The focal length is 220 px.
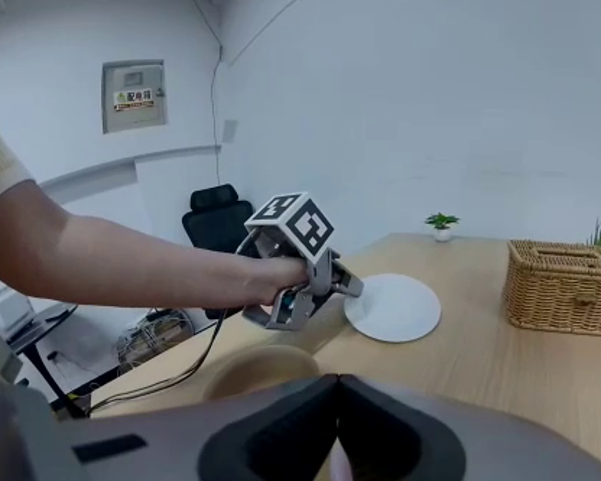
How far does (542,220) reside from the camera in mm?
436

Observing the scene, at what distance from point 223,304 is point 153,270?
8.0 cm

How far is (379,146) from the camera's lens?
2.795 ft

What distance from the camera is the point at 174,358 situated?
317 millimetres

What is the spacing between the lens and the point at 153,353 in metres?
1.290

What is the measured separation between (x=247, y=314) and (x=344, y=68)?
1102 millimetres

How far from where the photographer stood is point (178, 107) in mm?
1531

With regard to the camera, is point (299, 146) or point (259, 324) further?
point (299, 146)

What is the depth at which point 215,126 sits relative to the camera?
171.2cm

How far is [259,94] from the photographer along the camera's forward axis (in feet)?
4.460

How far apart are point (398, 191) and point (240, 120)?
133.3 centimetres

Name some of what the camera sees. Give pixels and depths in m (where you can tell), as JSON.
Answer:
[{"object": "wicker basket", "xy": [591, 288]}, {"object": "brown bowl", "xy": [259, 367], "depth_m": 0.226}, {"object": "white plate", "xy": [392, 306], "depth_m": 0.311}]

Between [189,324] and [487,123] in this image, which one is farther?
[189,324]

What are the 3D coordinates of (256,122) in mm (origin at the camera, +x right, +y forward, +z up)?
(-315, 1440, 805)

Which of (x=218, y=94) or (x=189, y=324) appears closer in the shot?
(x=189, y=324)

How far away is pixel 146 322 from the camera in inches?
52.73

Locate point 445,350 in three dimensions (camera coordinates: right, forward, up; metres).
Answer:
(0.178, 0.211, -0.135)

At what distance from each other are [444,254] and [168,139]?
190.3cm
